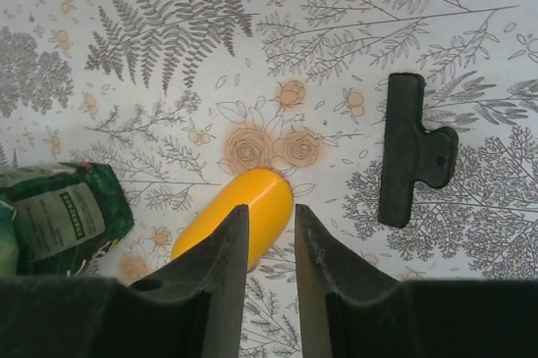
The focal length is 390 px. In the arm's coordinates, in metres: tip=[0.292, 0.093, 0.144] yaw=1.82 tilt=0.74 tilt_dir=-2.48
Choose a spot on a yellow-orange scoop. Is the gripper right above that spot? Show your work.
Yellow-orange scoop: at (260, 188)
Going straight down, the gripper lands at: (339, 155)
Error right in the picture ≈ -0.054 m
Error up in the picture ≈ -0.026 m
Picture right, in the arm's axes = (cos(yaw), sin(yaw)) = (cos(1.82), sin(1.82)) = (-0.247, 0.969)
Picture up, in the arm's axes = (-sin(yaw), cos(yaw)) = (-0.969, -0.247)
Move = error right × picture right + error up × picture up = -0.054 × (-0.247, 0.969) + (-0.026) × (-0.969, -0.247) = (0.039, -0.046) m
Target = tip + move = (0.292, 0.093) + (0.039, -0.046) = (0.331, 0.047) m
Distance to move = √(0.039² + (-0.046)²) = 0.060 m
Lined up (within 0.02 m)? 0.060 ≥ 0.02, so no
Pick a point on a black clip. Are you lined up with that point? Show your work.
Black clip: at (417, 154)
Going straight down, the gripper lands at: (339, 155)
Error right in the picture ≈ 0.052 m
Error up in the picture ≈ 0.005 m
Picture right, in the arm's axes = (cos(yaw), sin(yaw)) = (cos(1.82), sin(1.82)) = (-0.247, 0.969)
Picture up, in the arm's axes = (-sin(yaw), cos(yaw)) = (-0.969, -0.247)
Move = error right × picture right + error up × picture up = 0.052 × (-0.247, 0.969) + 0.005 × (-0.969, -0.247) = (-0.018, 0.049) m
Target = tip + move = (0.292, 0.093) + (-0.018, 0.049) = (0.274, 0.142) m
Distance to move = √((-0.018)² + 0.049²) = 0.052 m
Lined up (within 0.02 m)? 0.052 ≥ 0.02, so no
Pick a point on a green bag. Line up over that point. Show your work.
Green bag: at (66, 212)
Going straight down, the gripper lands at: (339, 155)
Error right in the picture ≈ -0.193 m
Error up in the picture ≈ -0.046 m
Picture right, in the arm's axes = (cos(yaw), sin(yaw)) = (cos(1.82), sin(1.82)) = (-0.247, 0.969)
Picture up, in the arm's axes = (-sin(yaw), cos(yaw)) = (-0.969, -0.247)
Move = error right × picture right + error up × picture up = -0.193 × (-0.247, 0.969) + (-0.046) × (-0.969, -0.247) = (0.092, -0.176) m
Target = tip + move = (0.292, 0.093) + (0.092, -0.176) = (0.384, -0.083) m
Distance to move = √(0.092² + (-0.176)²) = 0.199 m
Lined up before moving (within 0.02 m)? 0.199 ≥ 0.02, so no
